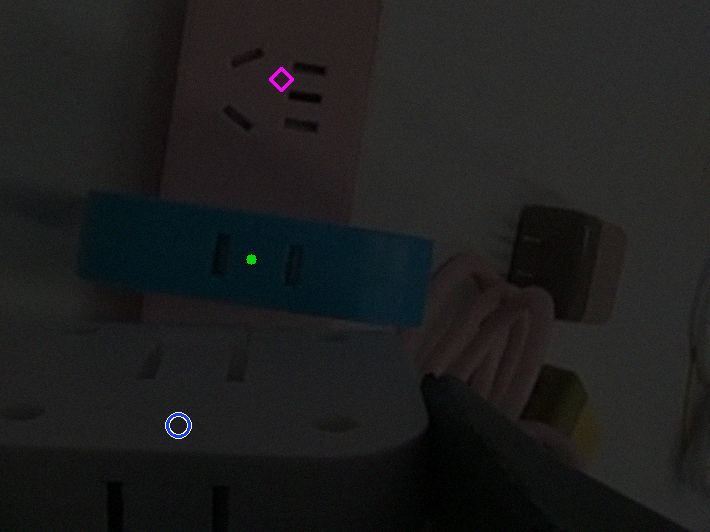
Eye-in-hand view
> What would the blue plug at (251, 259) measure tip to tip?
Measured along its longest side, the blue plug at (251, 259) is about 2.5 inches.
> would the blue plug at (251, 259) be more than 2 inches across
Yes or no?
No.
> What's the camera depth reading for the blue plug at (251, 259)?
In camera coordinates, the blue plug at (251, 259) has a depth of 7.3 inches.
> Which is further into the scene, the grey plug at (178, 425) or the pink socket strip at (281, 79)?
For the grey plug at (178, 425) versus the pink socket strip at (281, 79), the deeper object is the pink socket strip.
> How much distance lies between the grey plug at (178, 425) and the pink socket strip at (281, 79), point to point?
The grey plug at (178, 425) and the pink socket strip at (281, 79) are 4.5 inches apart.
